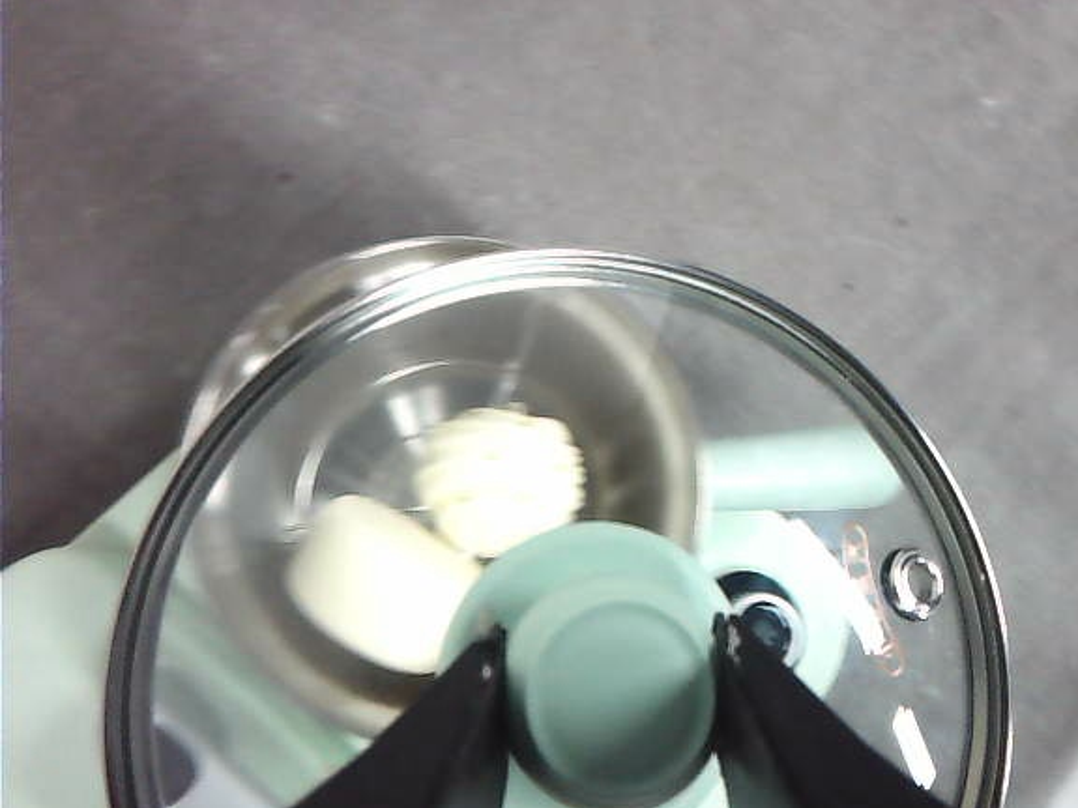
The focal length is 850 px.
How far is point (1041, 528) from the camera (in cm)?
45.1
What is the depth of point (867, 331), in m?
0.457
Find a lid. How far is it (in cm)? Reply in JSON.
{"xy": [509, 399], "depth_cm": 28.9}
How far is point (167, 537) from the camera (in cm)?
14.2
